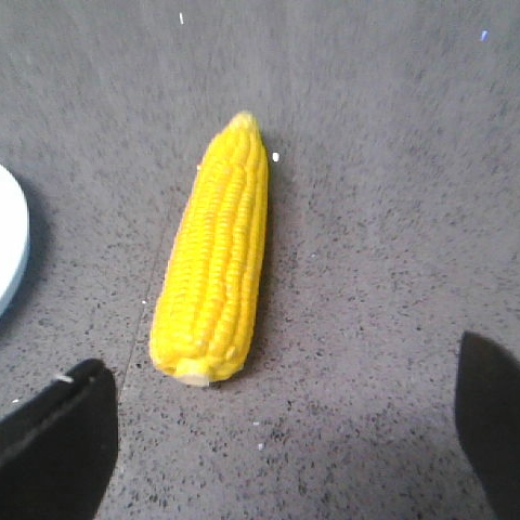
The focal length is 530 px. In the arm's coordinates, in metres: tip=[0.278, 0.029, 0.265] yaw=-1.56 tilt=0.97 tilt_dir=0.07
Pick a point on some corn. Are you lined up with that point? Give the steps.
Corn: pixel (202, 330)
Spot straight below the gripper: (326, 512)
Offset right in the picture: about -0.049 m
Offset up in the picture: about 0.069 m
Picture right, in the arm's axes = (cos(yaw), sin(yaw)) = (cos(-1.56), sin(-1.56)) = (0.011, -1.000)
Picture up, in the arm's axes = (-sin(yaw), cos(yaw)) = (1.000, 0.011)
Move = offset right * picture right + offset up * picture up = -0.049 * (0.011, -1.000) + 0.069 * (1.000, 0.011) = (0.068, 0.050) m
Goal = tip + move = (0.278, 0.029) + (0.068, 0.050) = (0.346, 0.079) m
Distance to move = sqrt(0.068^2 + 0.050^2) = 0.084 m
Lined up (within 0.02 m)? 0.084 >= 0.02, so no
